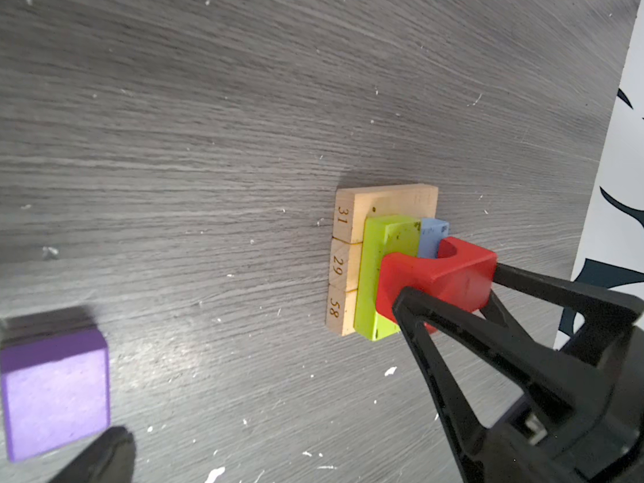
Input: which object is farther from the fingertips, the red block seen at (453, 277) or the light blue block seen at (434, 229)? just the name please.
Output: light blue block
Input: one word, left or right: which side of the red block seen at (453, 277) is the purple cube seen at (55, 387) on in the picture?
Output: left
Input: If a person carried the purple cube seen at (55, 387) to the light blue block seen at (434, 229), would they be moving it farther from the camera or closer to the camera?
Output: farther
